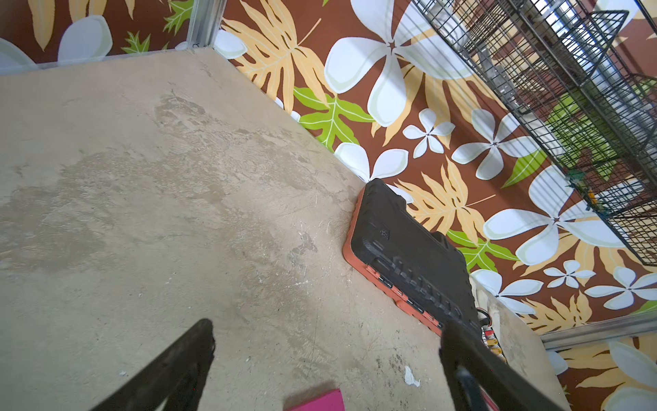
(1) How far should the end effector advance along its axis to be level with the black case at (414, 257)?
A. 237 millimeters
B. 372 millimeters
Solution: A
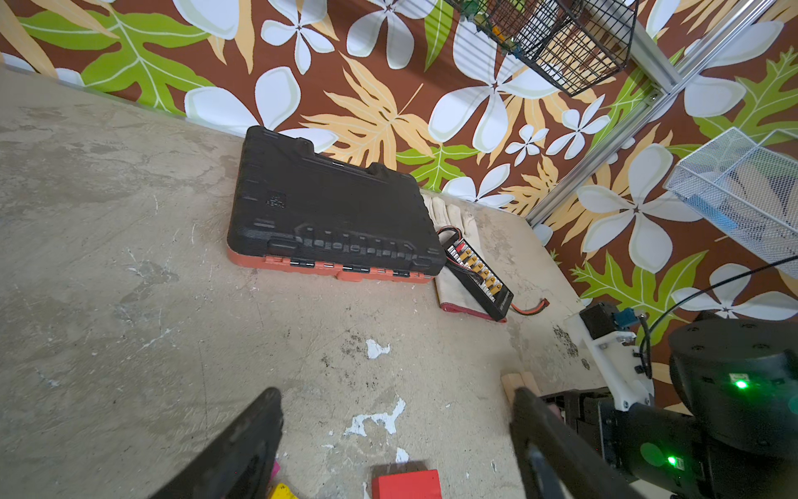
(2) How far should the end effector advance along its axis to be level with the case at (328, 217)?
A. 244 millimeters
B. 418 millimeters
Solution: A
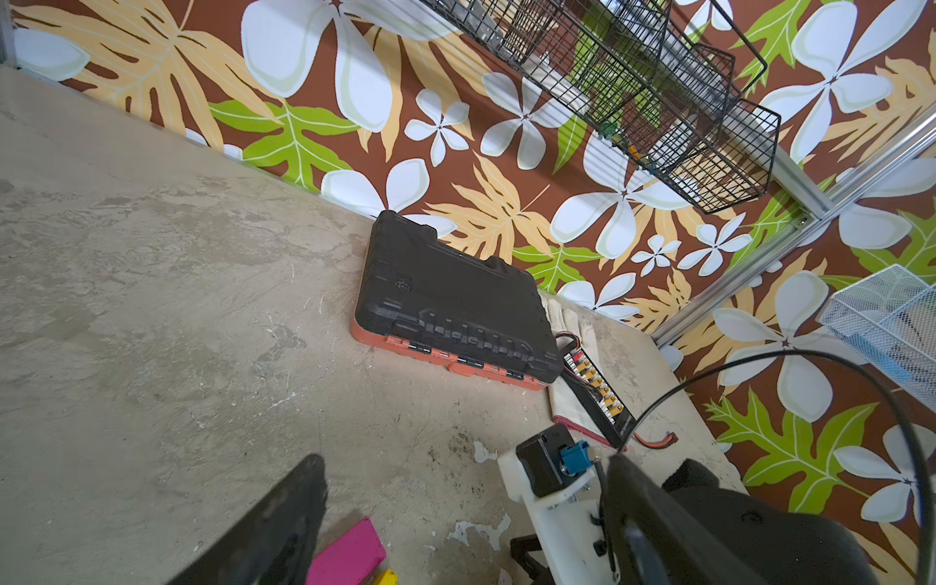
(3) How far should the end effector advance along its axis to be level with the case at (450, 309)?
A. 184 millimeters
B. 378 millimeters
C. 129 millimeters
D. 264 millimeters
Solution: D
